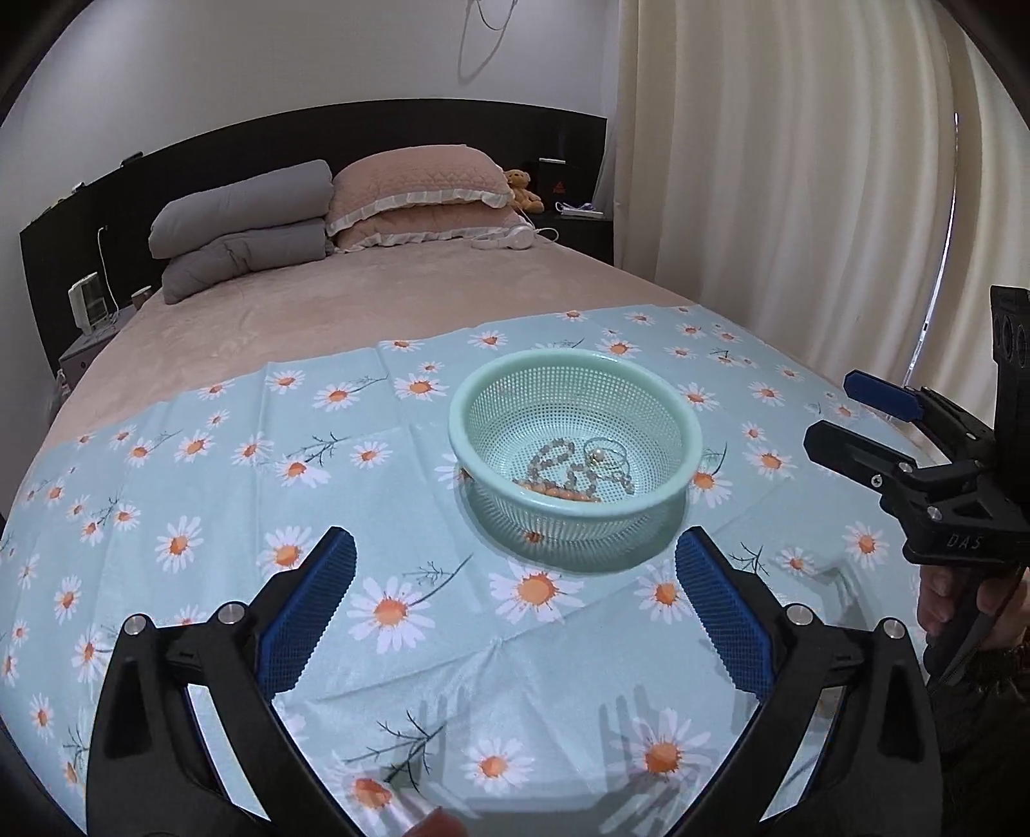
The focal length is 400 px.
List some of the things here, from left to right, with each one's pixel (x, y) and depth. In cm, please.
1. gray folded blanket: [232, 255]; 91.6 cm
2. gray folded blanket: [290, 195]; 93.1 cm
3. pink pillow: [371, 185]; 109.0 cm
4. pink pillow: [414, 224]; 121.5 cm
5. mint green plastic basket: [515, 405]; 40.1 cm
6. white electronic device: [522, 237]; 110.9 cm
7. brown teddy bear: [524, 200]; 155.9 cm
8. white electronic device: [587, 211]; 163.7 cm
9. black nightstand: [594, 239]; 162.9 cm

